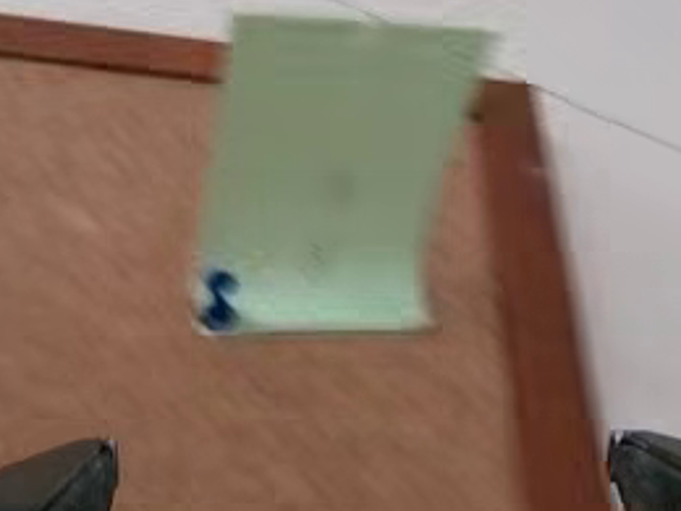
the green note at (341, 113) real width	48 millimeters.
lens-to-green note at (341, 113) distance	200 millimeters.
